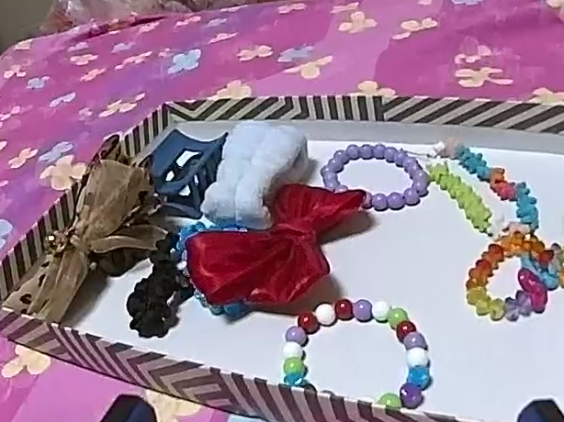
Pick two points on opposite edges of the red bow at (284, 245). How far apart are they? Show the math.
Actual span ≈ 10.0 cm
Endpoints: (200, 292), (362, 203)
Apparent span = √((362 - 200)² + (292 - 203)²) = 185 px
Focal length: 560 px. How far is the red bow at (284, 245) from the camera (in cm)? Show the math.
Distance from the camera = focal length · actual span / apparent span = 560 · 10.0 / 185 = 30.3 cm
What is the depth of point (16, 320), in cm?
26.9
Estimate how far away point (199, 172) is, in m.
0.356
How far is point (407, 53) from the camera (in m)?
0.475
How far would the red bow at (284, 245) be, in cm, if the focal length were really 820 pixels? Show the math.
Distance from the camera = focal length · actual span / apparent span = 820 · 10.0 / 185 = 44.3 cm
